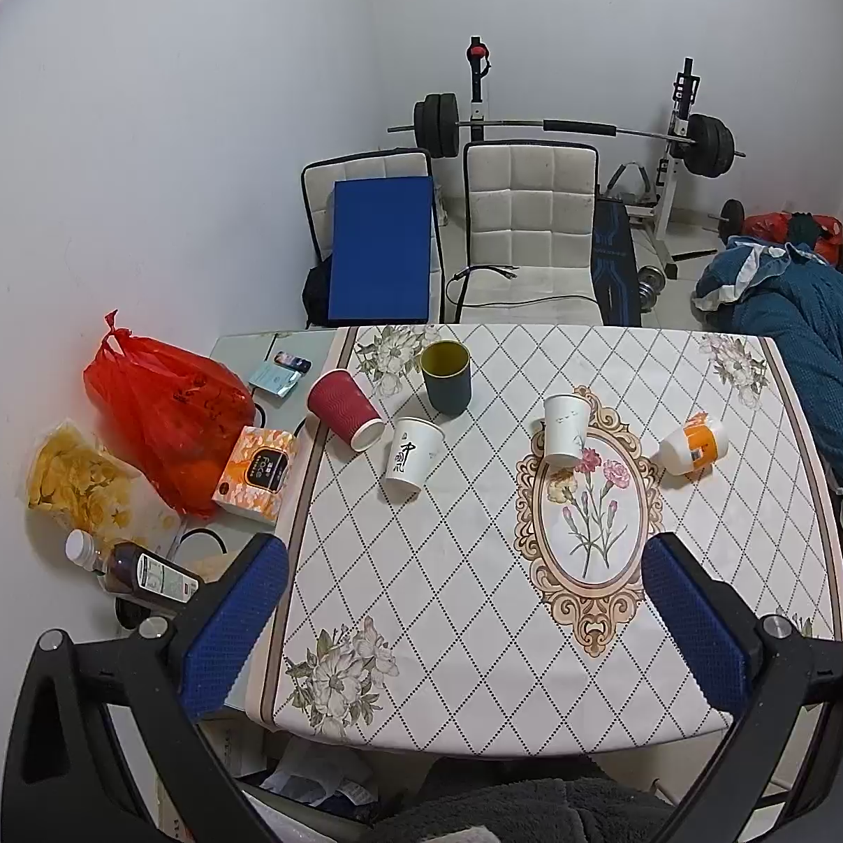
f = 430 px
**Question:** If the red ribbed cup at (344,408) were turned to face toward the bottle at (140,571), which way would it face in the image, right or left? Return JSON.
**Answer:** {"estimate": "left"}

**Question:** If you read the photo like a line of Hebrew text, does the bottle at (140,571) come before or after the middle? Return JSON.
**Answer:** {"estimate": "after"}

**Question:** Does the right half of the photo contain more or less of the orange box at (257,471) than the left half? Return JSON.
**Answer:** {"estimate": "less"}

